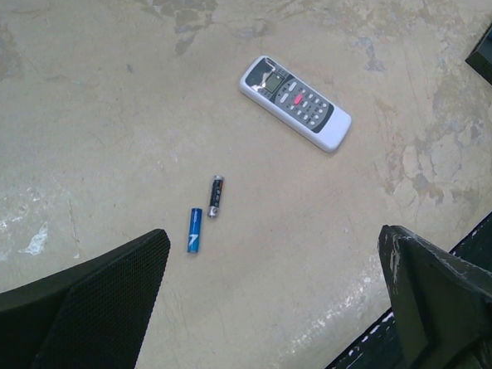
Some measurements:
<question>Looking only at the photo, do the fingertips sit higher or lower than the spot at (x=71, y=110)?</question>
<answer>lower</answer>
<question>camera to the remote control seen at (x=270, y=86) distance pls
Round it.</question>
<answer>40cm</answer>
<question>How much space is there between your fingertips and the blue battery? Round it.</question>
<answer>22cm</answer>
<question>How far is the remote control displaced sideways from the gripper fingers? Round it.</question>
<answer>left: 2cm</answer>
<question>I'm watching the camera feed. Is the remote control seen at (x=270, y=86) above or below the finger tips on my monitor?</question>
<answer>above</answer>
